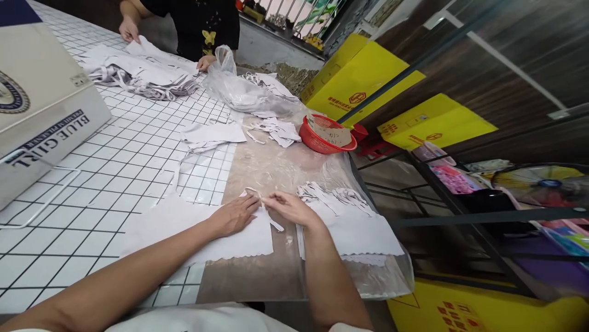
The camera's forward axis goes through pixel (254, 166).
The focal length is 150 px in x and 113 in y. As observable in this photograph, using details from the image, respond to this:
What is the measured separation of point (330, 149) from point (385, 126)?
208.5cm

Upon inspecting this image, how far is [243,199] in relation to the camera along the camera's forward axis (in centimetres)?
39.1

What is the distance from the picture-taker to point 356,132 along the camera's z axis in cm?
191.1

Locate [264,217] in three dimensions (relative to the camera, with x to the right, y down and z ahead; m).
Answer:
(0.026, 0.181, 0.395)

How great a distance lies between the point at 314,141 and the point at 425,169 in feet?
4.184

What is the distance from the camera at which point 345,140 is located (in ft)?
2.470

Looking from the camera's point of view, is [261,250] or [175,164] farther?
[175,164]

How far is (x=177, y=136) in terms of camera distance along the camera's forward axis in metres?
0.465

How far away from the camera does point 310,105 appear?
4.997 ft

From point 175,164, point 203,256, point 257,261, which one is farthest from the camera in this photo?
point 175,164

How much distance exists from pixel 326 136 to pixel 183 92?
71.5 cm

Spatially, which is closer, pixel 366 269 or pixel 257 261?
pixel 257 261

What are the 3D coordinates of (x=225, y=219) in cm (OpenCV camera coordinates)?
(-6.3, 15.6, 32.3)

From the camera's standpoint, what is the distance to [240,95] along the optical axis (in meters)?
0.625

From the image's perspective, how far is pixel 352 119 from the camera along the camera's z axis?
1.661 meters

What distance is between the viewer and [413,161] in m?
1.321

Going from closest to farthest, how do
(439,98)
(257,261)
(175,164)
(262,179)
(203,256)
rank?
1. (203,256)
2. (257,261)
3. (175,164)
4. (262,179)
5. (439,98)

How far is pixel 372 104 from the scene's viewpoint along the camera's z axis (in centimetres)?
155.2

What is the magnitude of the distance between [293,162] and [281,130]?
214 mm

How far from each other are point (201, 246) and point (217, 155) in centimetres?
32.2

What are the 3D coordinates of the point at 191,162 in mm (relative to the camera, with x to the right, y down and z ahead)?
(-187, -16, 430)

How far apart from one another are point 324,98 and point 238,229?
5.521ft
